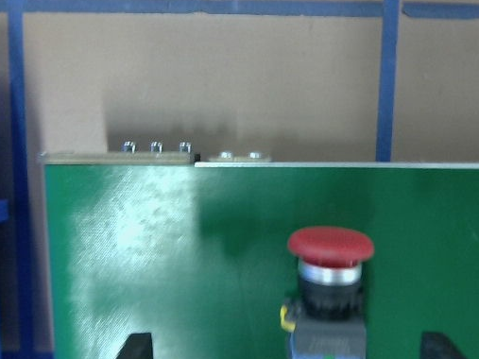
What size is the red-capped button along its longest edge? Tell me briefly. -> The longest measurement of the red-capped button is around 0.042 metres.
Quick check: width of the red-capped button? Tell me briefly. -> In reality, the red-capped button is 0.021 metres wide.
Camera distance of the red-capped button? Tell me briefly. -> The camera is separated from the red-capped button by 0.213 metres.
